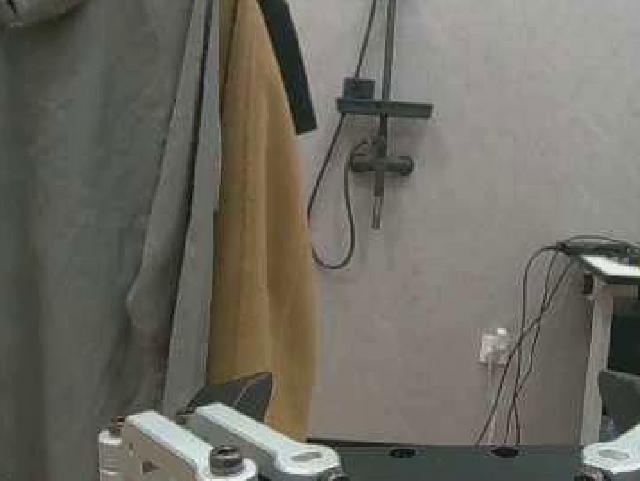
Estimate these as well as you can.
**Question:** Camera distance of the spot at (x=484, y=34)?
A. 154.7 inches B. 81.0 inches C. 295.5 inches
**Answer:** B

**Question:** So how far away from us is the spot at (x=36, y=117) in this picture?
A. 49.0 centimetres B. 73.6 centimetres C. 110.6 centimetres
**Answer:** B

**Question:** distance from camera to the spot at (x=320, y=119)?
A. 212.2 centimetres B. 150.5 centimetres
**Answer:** A

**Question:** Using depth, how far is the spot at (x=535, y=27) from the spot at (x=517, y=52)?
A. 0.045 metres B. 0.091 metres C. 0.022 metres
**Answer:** B

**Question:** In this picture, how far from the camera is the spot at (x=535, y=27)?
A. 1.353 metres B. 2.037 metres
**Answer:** B

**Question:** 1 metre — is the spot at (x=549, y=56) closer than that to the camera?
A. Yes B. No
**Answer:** B

